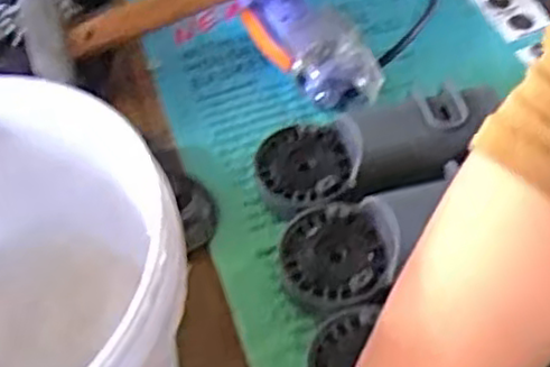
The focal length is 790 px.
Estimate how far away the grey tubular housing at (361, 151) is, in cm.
50.8
